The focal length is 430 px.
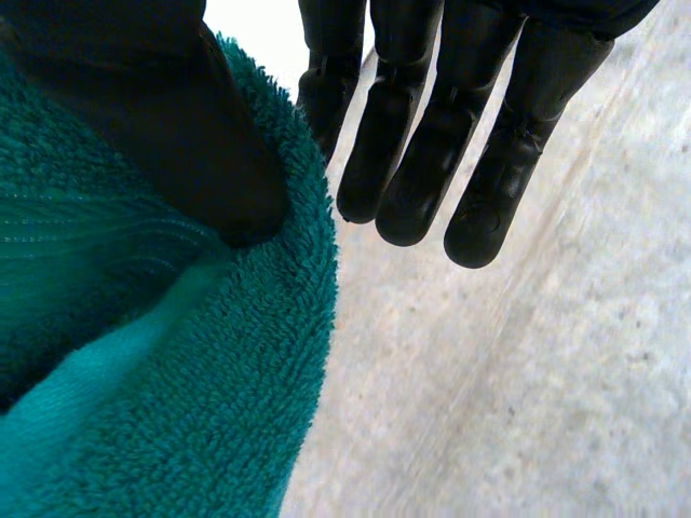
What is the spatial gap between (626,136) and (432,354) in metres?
0.461

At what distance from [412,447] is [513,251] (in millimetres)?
343

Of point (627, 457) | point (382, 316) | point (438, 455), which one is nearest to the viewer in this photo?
point (627, 457)

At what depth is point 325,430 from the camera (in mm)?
721

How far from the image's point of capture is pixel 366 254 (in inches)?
32.43

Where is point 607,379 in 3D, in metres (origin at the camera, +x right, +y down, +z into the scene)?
(0.350, 0.163, 0.555)

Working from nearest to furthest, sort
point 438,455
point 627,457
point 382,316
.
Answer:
point 627,457, point 438,455, point 382,316

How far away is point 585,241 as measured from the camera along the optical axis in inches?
24.98

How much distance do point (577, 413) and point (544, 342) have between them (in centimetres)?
10.1

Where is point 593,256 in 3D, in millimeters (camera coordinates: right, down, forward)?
(370, 1, 621)

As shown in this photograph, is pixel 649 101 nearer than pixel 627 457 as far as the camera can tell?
No

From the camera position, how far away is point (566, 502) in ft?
1.725

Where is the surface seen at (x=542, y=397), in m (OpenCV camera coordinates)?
(0.277, 0.196, 0.584)

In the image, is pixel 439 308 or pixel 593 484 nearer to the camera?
pixel 593 484

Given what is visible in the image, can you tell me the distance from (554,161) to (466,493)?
0.535 metres

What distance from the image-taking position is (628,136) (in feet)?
2.171

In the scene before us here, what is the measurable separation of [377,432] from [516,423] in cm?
21.2

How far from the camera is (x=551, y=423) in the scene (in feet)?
1.860

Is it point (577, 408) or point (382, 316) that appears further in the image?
point (382, 316)

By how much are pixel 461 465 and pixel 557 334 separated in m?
0.232

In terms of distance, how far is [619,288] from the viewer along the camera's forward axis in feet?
1.931

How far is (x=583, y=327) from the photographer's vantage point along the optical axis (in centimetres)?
59.2

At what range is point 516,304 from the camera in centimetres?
64.8
